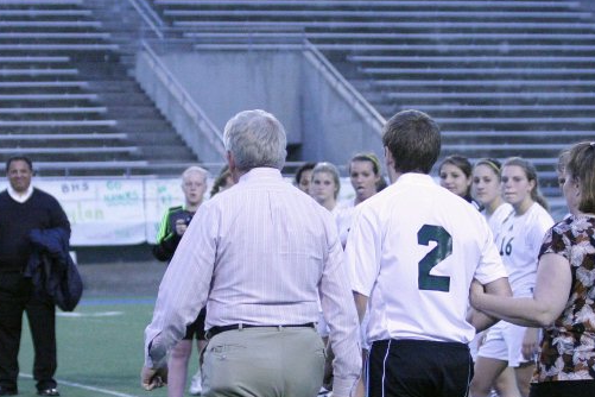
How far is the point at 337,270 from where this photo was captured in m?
5.63

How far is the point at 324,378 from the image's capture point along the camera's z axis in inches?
223

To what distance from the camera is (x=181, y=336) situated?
5.38m

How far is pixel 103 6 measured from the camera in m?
32.4

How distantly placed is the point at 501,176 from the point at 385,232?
3.52 metres

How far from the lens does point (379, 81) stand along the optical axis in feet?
101

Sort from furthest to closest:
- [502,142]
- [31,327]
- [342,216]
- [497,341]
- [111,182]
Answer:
[502,142] > [111,182] > [31,327] > [342,216] > [497,341]

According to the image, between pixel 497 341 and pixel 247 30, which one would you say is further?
pixel 247 30

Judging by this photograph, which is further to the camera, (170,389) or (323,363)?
(170,389)

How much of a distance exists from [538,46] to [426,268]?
27.9m

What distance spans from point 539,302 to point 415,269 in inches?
18.7

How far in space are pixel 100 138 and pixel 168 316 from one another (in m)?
23.0

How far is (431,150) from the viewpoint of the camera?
581cm

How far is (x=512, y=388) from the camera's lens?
9144 millimetres

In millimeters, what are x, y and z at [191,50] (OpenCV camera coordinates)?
(-2061, -2883, 30577)

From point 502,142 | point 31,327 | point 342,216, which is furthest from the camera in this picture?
point 502,142

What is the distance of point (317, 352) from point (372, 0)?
28787mm

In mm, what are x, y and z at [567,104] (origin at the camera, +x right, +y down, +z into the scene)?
(5439, -1904, 31556)

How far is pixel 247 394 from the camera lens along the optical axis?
531cm

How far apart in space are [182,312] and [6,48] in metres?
25.7

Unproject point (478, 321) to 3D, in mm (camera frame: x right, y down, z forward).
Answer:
(751, 512, 6494)

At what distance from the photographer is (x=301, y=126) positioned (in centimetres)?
3097

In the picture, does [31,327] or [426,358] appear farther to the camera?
[31,327]
